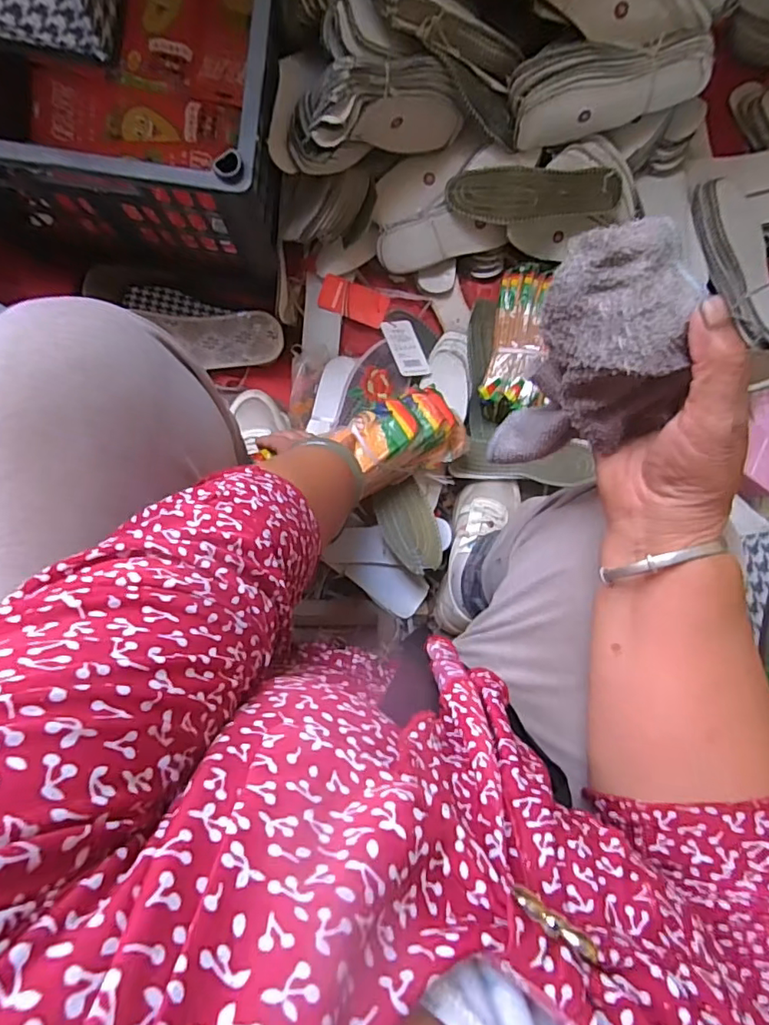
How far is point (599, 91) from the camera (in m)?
0.654
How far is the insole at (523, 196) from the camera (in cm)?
71.0
